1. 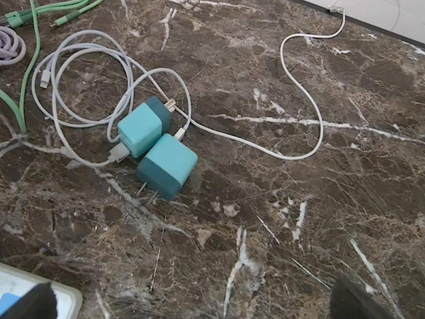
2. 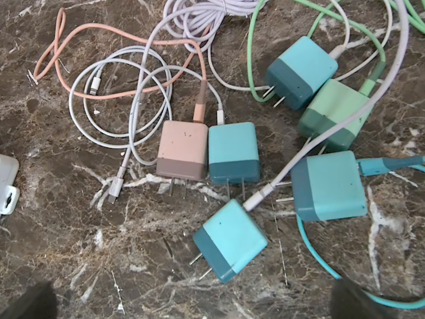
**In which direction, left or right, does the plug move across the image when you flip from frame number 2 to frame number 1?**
Left.

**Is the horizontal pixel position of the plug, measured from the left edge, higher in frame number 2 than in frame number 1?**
Yes.

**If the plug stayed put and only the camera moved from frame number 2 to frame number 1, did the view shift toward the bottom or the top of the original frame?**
The bottom.

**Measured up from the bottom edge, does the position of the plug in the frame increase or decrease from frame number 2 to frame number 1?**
Increase.

